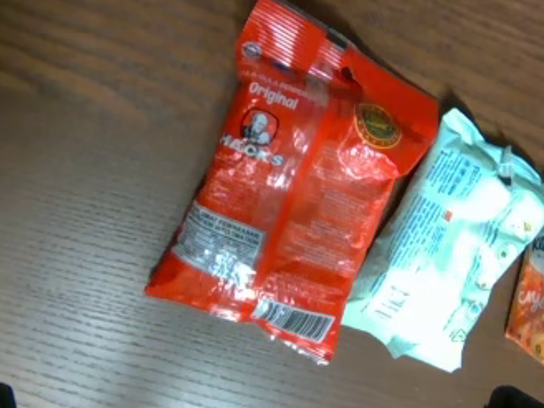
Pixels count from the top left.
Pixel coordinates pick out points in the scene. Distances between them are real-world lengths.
Pixel x=189, y=250 is how far from pixel x=27, y=220? Roughly is fine.
4 inches
Pixel x=172, y=83 is how far from pixel x=443, y=200? Roughly is fine.
6 inches
Pixel x=219, y=355 is how far from pixel x=146, y=166? Roughly is fine.
5 inches
How far is pixel x=189, y=250 from where the picture was taken? Roughly is fine.
11 inches
Pixel x=167, y=332 is how far from the camera? Roughly is fine.
12 inches
what is distance of pixel x=219, y=355 to the camera
Roughly is fine.
12 inches
Find the distance between pixel x=27, y=220 and the camera. Roughly is fine.
11 inches
Could you estimate how far pixel x=146, y=166 is from the camera? Roughly is fine.
11 inches
